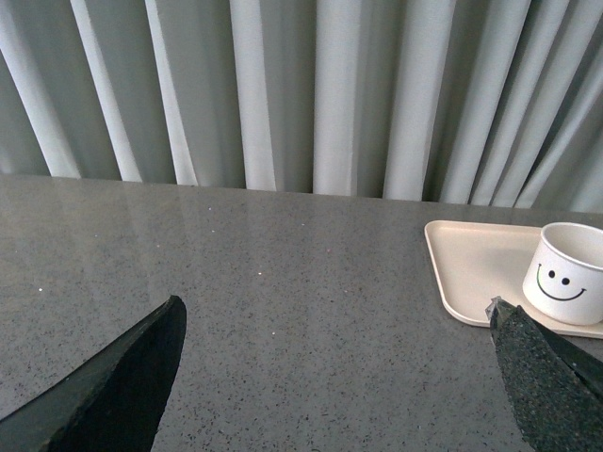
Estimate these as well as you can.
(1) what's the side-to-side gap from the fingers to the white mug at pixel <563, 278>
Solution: Right: 10.8 in.
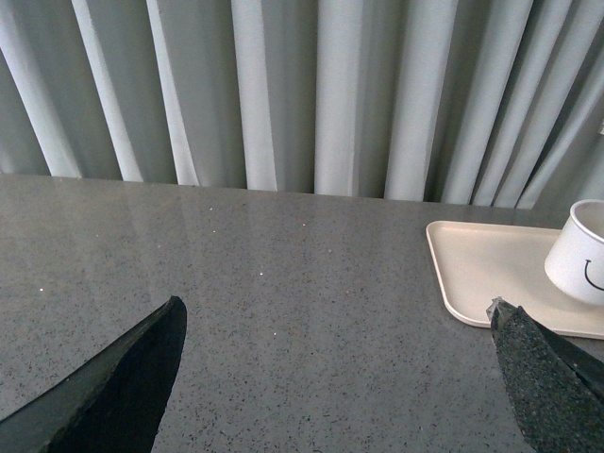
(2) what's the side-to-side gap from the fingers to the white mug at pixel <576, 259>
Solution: Right: 10.8 in.
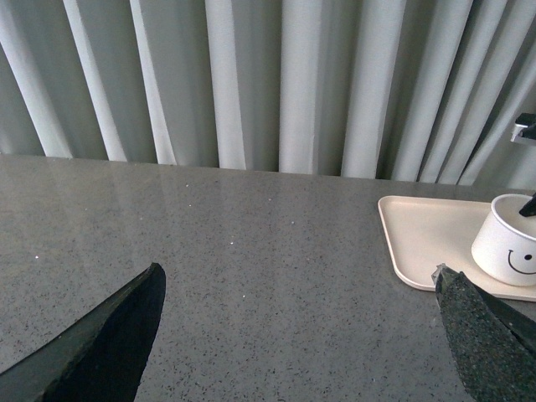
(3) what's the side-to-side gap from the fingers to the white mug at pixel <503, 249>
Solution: Right: 10.9 in.
